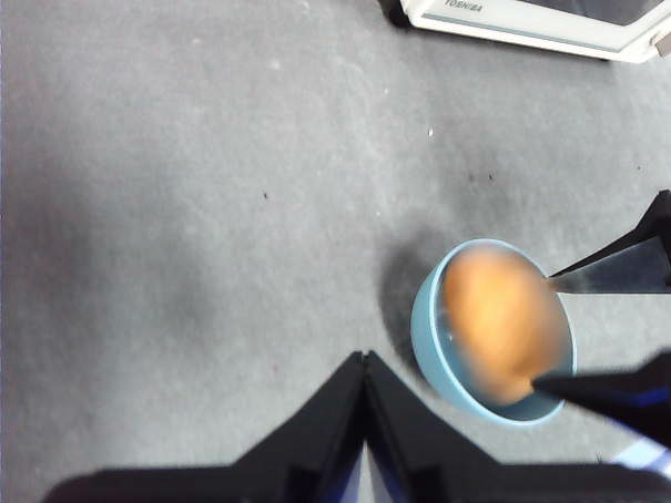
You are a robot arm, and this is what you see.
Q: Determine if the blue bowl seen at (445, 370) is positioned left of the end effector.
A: No.
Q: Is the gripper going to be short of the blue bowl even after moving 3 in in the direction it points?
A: Yes.
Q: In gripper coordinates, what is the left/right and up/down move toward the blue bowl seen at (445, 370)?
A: 1.8 in to the right, then 3.5 in down.
